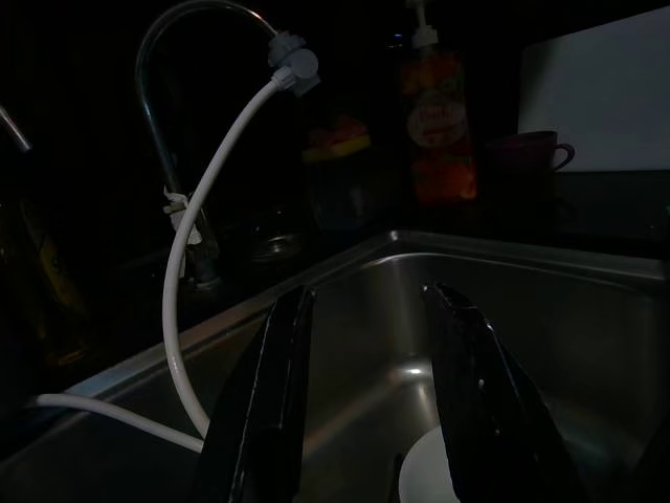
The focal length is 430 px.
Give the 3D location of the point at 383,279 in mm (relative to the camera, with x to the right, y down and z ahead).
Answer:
(59, 36, 530)

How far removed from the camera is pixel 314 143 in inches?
21.66

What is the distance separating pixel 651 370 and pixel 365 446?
0.285 meters

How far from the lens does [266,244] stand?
1.785 feet

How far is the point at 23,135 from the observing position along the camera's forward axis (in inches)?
9.94

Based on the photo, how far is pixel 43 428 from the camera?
0.344 meters

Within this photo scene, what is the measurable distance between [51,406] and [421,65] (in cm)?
51.8

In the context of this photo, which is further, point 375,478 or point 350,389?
point 350,389

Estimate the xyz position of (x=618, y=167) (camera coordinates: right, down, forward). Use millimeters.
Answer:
(368, -108, 554)

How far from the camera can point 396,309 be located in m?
0.535

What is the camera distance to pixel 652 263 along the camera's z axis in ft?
1.142

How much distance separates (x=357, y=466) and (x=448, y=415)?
420mm

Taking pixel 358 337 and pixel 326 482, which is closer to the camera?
pixel 326 482

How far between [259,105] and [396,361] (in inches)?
13.63

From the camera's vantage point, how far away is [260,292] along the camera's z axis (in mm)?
473

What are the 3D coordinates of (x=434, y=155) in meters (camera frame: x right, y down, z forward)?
(0.127, -0.122, 0.550)

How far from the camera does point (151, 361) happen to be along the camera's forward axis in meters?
0.401

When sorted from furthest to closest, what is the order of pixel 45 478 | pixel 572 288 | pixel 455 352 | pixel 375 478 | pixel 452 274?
pixel 452 274, pixel 375 478, pixel 572 288, pixel 45 478, pixel 455 352

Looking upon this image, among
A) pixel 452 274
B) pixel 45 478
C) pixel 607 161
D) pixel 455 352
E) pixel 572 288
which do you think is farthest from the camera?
pixel 607 161

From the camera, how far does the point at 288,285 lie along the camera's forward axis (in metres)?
0.488

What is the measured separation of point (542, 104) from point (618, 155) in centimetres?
12.6

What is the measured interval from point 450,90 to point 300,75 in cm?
22.0

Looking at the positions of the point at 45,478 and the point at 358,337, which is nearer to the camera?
the point at 45,478
